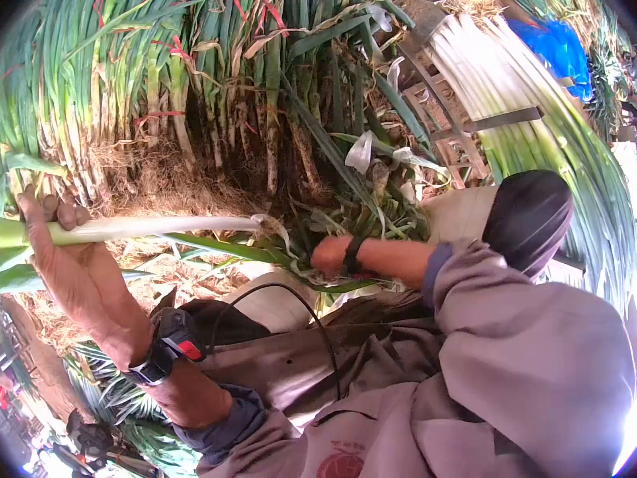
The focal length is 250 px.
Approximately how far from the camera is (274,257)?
22.78 inches

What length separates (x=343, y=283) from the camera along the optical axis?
0.605 metres

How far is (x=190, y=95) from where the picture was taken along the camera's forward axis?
0.499 m

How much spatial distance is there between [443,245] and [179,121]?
0.580m

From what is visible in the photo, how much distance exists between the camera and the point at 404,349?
0.329m

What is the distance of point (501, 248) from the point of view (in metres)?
0.334

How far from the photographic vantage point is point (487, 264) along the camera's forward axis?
24.9 centimetres

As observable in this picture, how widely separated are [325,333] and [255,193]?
15.21 inches

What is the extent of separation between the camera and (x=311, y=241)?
61.9 centimetres

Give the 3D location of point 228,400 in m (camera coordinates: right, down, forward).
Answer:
(-0.120, 0.213, 0.256)

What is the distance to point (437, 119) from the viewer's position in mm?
671

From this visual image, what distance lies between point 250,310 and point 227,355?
0.129 meters

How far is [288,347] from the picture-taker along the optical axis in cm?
31.9

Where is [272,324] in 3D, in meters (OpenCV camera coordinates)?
(-0.079, 0.146, 0.397)

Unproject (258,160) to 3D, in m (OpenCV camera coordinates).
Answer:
(-0.146, -0.191, 0.564)

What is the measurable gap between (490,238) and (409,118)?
0.476 metres

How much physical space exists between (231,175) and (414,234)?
0.461 meters
